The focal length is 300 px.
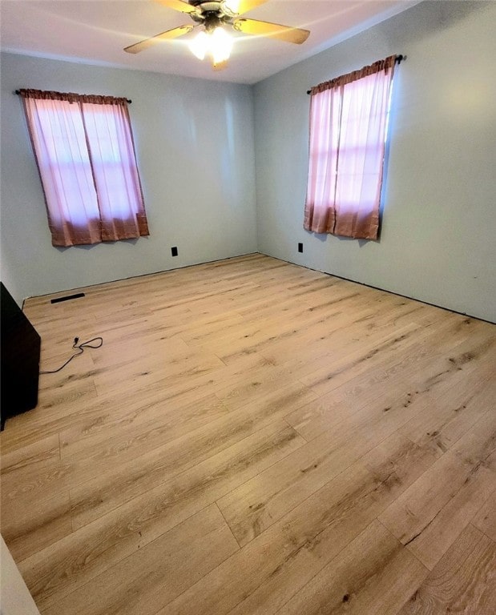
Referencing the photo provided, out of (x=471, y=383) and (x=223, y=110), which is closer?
(x=471, y=383)

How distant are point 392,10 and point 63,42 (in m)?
2.95

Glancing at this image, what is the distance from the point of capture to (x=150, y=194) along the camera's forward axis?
4059 millimetres

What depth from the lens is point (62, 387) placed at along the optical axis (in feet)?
6.65

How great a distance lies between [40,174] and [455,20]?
403 cm

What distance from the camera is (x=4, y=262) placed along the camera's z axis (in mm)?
3219

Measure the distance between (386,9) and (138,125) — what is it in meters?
2.80

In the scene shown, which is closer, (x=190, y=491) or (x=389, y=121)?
(x=190, y=491)

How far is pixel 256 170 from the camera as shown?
15.8 feet

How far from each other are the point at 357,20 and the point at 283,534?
3874 mm

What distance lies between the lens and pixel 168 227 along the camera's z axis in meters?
4.32

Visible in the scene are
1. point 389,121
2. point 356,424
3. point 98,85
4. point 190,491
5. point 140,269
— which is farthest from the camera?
point 140,269

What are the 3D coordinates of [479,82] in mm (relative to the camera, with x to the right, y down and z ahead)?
(1752, -1700, 2299)

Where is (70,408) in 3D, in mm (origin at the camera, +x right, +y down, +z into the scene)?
(-1068, 611, 1832)

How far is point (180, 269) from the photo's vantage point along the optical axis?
4.55m

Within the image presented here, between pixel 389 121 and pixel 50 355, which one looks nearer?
pixel 50 355

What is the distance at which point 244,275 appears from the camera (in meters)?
4.17

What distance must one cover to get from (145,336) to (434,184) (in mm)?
2894

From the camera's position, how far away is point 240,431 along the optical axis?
5.31 ft

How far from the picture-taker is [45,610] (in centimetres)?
95

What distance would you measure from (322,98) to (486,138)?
1784mm

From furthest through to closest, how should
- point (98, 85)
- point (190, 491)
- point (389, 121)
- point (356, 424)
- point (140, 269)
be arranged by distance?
point (140, 269) > point (98, 85) > point (389, 121) > point (356, 424) > point (190, 491)

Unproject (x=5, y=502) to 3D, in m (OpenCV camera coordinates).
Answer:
(-1.03, 0.83, 1.29)
